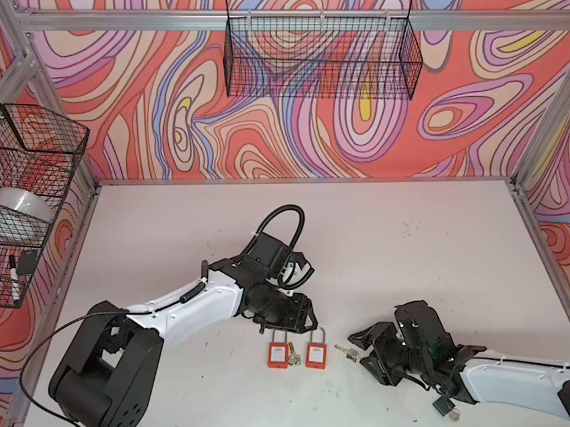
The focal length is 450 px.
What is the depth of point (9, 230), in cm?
73.8
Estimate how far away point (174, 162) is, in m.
1.23
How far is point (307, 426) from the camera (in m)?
0.83
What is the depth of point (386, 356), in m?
0.80
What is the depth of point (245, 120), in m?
1.14
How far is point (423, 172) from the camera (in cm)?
127.9
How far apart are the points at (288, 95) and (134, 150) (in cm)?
43.8
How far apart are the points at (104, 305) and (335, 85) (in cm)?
78.2
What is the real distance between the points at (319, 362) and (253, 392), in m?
0.14
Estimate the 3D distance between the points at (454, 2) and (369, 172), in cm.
47.5
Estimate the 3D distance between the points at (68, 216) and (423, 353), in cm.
93.6
